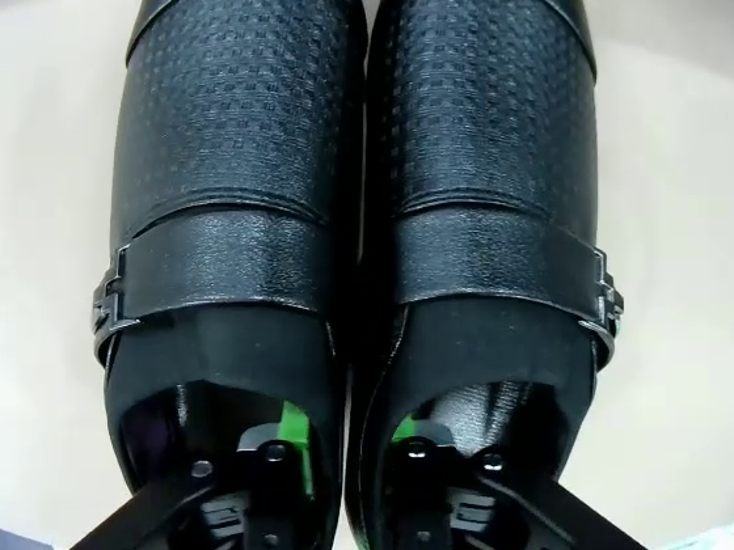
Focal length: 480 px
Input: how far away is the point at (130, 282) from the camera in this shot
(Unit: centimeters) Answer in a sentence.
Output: Along the camera's viewing axis, the point at (130, 282) is 10.8 cm out.
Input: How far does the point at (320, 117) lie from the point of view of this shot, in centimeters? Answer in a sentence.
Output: The range from the camera to the point at (320, 117) is 12.0 cm.
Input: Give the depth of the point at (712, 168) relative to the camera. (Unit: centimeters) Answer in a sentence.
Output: The distance from the camera to the point at (712, 168) is 18.9 cm.
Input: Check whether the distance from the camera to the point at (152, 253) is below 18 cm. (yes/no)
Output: Yes
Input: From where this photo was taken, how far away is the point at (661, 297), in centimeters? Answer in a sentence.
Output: Relative to the camera, the point at (661, 297) sits at a depth of 20.7 cm.
